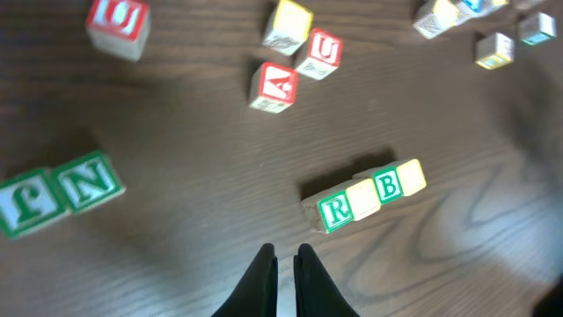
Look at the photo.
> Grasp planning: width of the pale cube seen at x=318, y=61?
3.6 cm, roughly.
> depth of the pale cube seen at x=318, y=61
Close to 25.0 cm.
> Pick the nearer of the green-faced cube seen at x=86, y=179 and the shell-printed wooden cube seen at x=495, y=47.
Looks like the green-faced cube.
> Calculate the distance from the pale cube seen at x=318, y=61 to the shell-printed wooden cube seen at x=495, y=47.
Straight line: 27.0 cm.
